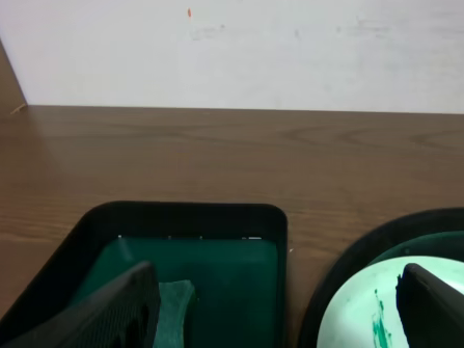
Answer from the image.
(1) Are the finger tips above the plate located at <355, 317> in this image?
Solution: Yes.
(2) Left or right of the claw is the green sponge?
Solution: Easy: left.
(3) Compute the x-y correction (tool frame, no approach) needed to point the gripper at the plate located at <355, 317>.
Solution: It needs 59 millimeters right and 146 millimeters down.
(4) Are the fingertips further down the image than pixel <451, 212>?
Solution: Yes.
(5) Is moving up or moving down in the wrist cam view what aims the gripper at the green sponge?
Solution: Shift down.
